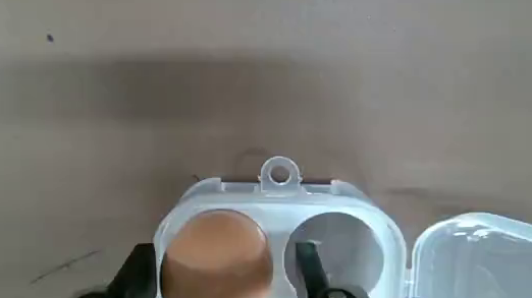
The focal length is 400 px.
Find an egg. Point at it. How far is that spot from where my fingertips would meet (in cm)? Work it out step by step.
Where the fingertips would meet: pixel (228, 256), depth: about 15.6 cm
Egg: pixel (218, 264), depth: about 13.9 cm
Ahead = object depth - fingertip depth = 13.9 - 15.6 = -1.7 cm
Right of the fingertips: about -0.3 cm
Down from the fingertips: about -0.3 cm
Distance = sqrt(ahead^2 + right^2 + down^2) = sqrt((-1.7)^2 + (-0.3)^2 + (-0.3)^2) = 1.8 cm
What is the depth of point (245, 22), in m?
0.177
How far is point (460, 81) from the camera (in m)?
0.179
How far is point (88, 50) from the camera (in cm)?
18.1
